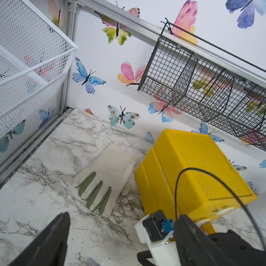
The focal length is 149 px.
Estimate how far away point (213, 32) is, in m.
0.437
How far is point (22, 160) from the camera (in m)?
0.459
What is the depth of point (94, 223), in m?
0.405
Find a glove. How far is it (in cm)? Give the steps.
Position in the image: (106, 177)
Edges: (84, 167), (123, 187)
Apparent size = sqrt((123 - 84)^2 + (187 - 167)^2) = 44 px
Physical size ≈ 14.3 cm
Distance = focal length * physical size / apparent size = 149 * 14.3 / 44 = 48.4 cm
